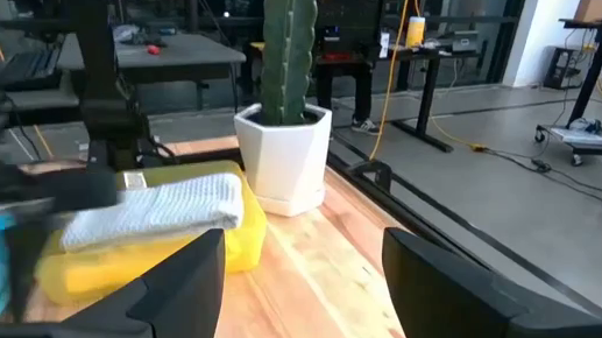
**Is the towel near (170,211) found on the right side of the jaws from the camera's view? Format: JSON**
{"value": false}

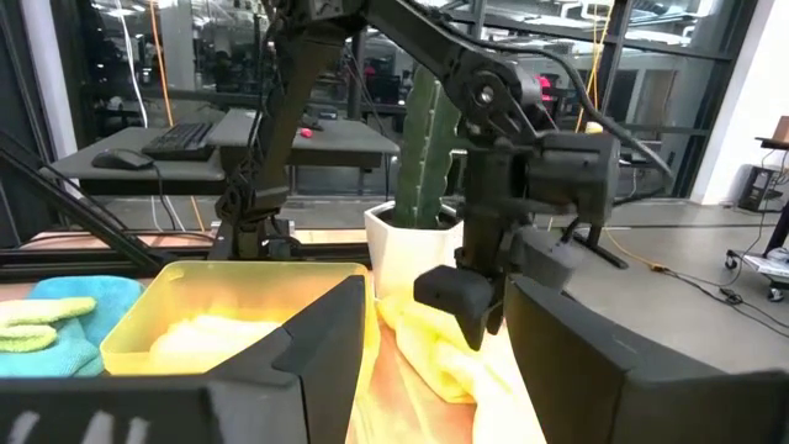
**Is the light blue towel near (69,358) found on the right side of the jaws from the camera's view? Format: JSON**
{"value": false}

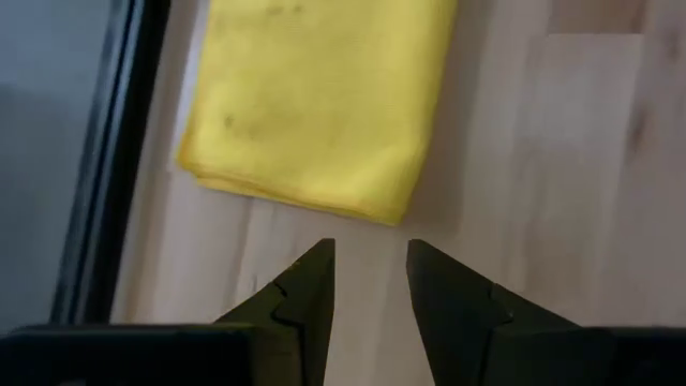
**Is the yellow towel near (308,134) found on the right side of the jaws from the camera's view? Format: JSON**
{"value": false}

